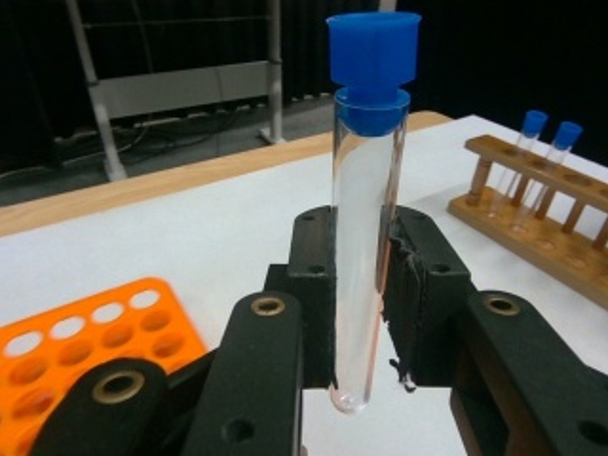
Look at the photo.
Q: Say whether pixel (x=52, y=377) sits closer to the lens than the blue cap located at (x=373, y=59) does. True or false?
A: false
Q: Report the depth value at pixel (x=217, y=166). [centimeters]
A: 56.7
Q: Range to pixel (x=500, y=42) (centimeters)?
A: 114.0
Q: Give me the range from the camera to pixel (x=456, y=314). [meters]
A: 0.074
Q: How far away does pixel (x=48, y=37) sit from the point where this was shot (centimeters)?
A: 178.9
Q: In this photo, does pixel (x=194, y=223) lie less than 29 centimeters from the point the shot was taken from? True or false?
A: false
